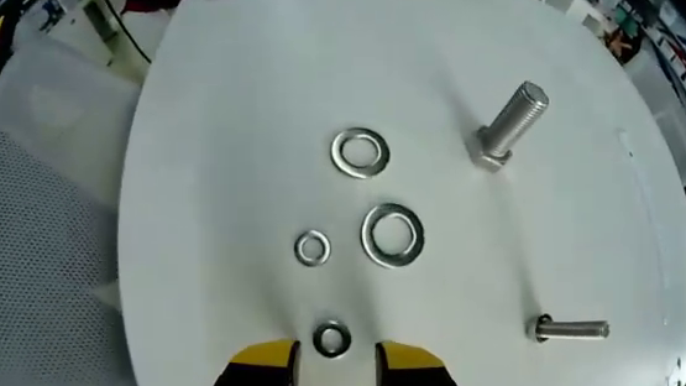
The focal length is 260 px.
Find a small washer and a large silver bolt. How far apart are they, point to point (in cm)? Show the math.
Small washer: at (350, 134), depth: about 15.7 cm
Large silver bolt: at (527, 105), depth: about 9.5 cm
Difference in the image plane: about 8.9 cm
Depth difference = 15.7 - 9.5 = 6.2 cm
Total distance = sqrt(difference in the image plane^2 + depth difference^2) = sqrt(8.9^2 + 6.2^2) = 10.8 cm
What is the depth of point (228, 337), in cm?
12.6
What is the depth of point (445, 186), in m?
0.15
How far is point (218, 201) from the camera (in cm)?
14.7
